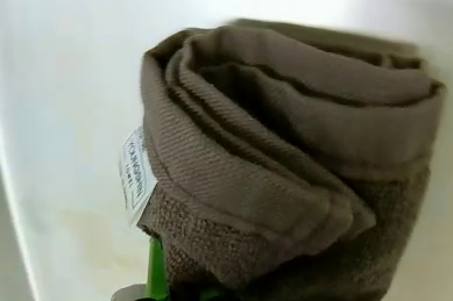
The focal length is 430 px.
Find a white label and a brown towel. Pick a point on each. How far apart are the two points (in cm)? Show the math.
White label: pixel (137, 179), depth ~ 12.4 cm
Brown towel: pixel (288, 144), depth ~ 10.7 cm
Gap in the image plane ~ 4.1 cm
Depth gap = 12.4 - 10.7 = 1.7 cm
Total distance = sqrt(gap in the image plane**2 + depth gap**2) = sqrt(4.1**2 + 1.7**2) = 4.4 cm
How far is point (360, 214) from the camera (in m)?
0.112
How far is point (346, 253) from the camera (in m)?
0.117
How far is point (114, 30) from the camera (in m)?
0.139
